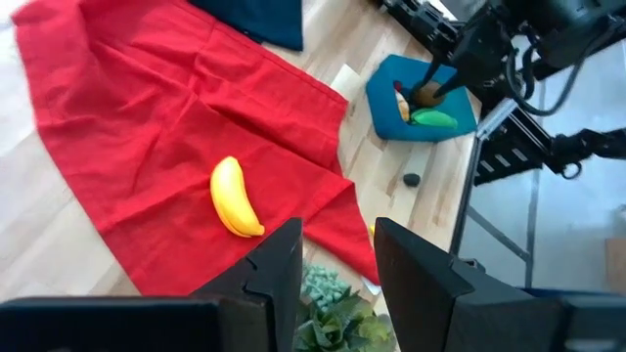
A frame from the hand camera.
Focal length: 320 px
[request] Work out how far left or right the red cloth located at <163, 96> is from the claw.
[a] right: 0.19 m
[b] left: 0.19 m
[reply] b
[request] How far left or right should I steer the arm to line up with the banana located at <233, 208>?
[a] left: 0.10 m
[b] right: 0.10 m
[reply] a
[request] Along the line the hand is pointing, how far ahead of the fingertips does the banana located at <233, 208> lie?
[a] 0.22 m
[b] 0.12 m
[c] 0.07 m
[reply] a
[request] Vertical offset of the red cloth located at <163, 96> w.r.t. gripper axis, end-effector frame.
[a] up: 0.02 m
[b] down: 0.02 m
[reply] a
[request] What is the depth value of the red cloth located at <163, 96>?
[a] 0.80 m
[b] 0.37 m
[c] 0.17 m
[d] 1.76 m
[reply] b
